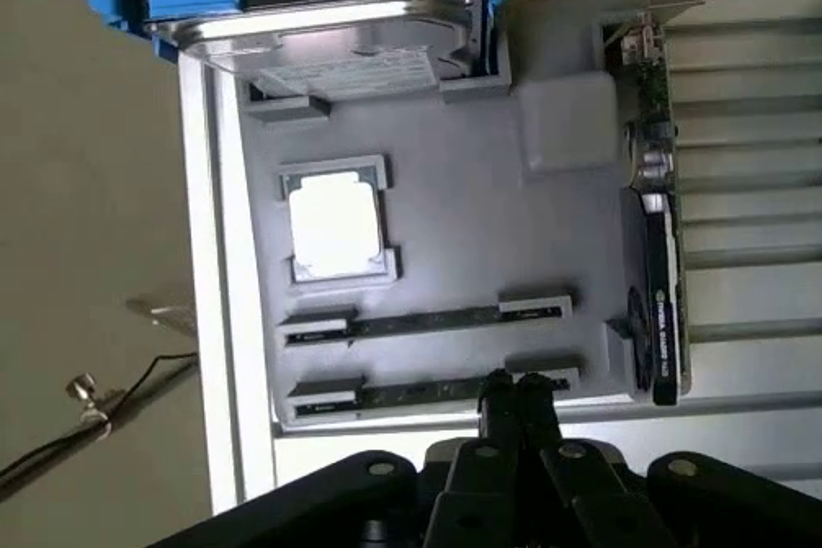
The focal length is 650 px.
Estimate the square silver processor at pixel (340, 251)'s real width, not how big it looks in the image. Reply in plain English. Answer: roughly 4.4 cm
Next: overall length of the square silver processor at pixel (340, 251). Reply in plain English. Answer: Maybe 6.2 cm.
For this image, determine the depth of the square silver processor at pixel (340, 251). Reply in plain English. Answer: Depth: 32.0 cm.
